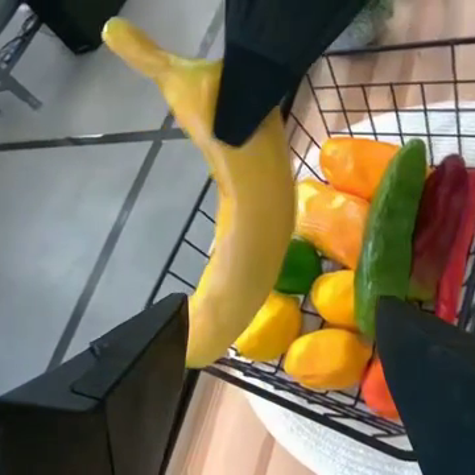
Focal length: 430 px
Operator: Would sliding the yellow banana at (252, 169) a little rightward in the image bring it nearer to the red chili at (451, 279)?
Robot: yes
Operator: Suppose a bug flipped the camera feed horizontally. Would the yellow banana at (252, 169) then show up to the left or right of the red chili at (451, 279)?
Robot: right
